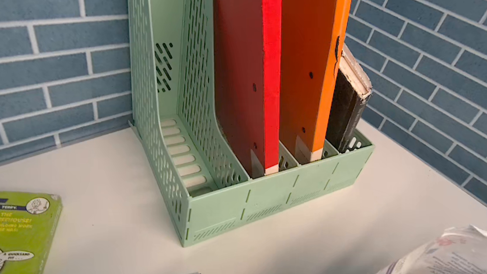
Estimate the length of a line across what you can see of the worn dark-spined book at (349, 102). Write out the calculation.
Real span ≈ 12.9 cm
Edges: (339, 150), (358, 63)
Apparent span = √((358 − 339)² + (150 − 63)²) = 89 px
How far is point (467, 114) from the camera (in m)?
0.612
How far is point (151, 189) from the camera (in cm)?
43.0
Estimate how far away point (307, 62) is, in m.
0.356
